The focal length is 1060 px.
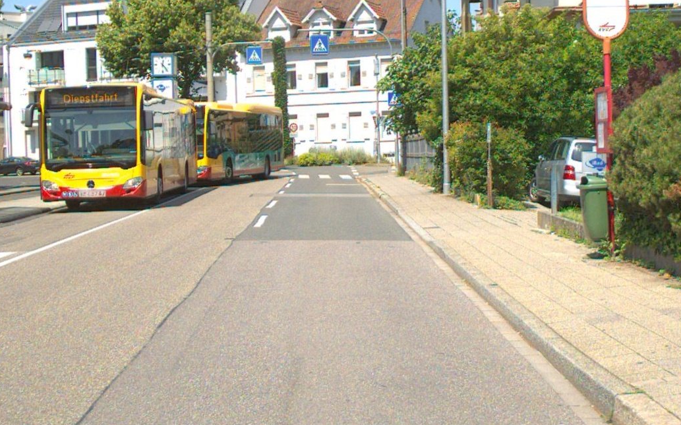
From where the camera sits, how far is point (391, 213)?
2371cm

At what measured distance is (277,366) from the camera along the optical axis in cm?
754

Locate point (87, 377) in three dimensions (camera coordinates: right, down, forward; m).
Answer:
(-1.68, 1.04, 7.15)

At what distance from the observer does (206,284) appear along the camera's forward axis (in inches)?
465

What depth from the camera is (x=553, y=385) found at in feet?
22.9

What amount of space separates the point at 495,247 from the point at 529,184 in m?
13.9

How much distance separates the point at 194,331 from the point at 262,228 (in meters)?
11.0

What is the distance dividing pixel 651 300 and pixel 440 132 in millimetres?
19623

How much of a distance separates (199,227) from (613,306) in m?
12.0

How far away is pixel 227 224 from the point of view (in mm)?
20900

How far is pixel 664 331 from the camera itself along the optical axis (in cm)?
779

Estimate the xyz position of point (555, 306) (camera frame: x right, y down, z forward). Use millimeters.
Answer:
(1902, 786, 9454)

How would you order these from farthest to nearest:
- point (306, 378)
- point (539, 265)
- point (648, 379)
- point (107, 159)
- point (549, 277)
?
1. point (107, 159)
2. point (539, 265)
3. point (549, 277)
4. point (306, 378)
5. point (648, 379)

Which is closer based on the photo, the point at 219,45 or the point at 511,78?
the point at 511,78

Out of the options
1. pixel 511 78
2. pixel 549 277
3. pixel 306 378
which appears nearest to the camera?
pixel 306 378

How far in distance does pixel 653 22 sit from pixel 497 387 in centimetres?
2220

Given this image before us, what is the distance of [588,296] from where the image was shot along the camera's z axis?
9631 millimetres

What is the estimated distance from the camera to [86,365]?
756 cm

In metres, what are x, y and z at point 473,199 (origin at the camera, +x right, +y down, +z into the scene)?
(3.02, -0.27, 24.06)

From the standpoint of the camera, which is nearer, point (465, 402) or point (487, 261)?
point (465, 402)

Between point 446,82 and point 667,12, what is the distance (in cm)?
699

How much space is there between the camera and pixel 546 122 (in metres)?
27.3

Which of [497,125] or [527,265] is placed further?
[497,125]
